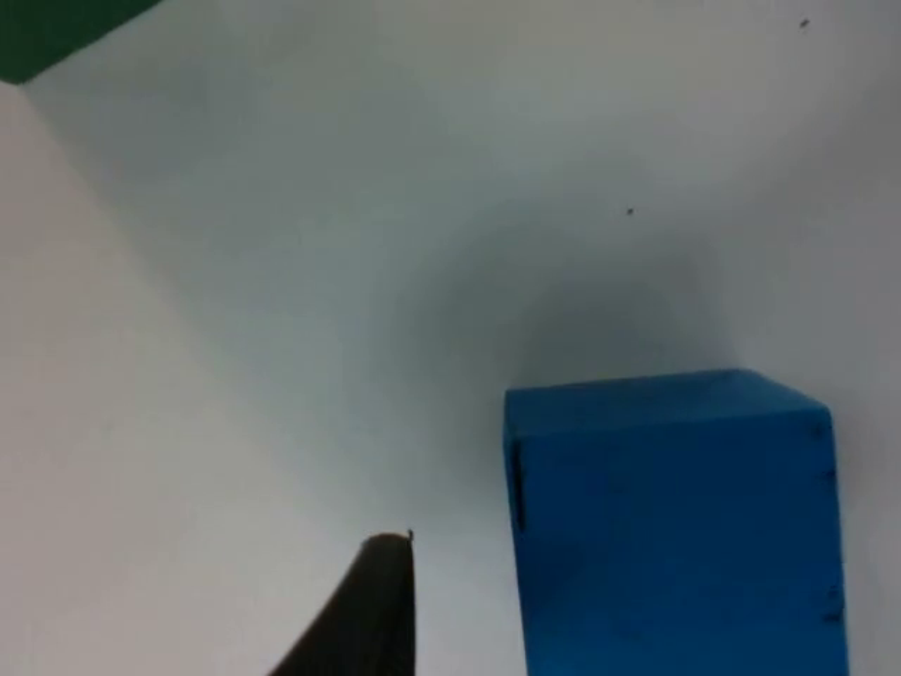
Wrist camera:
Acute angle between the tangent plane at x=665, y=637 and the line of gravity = 90 degrees
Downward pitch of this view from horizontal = 85 degrees
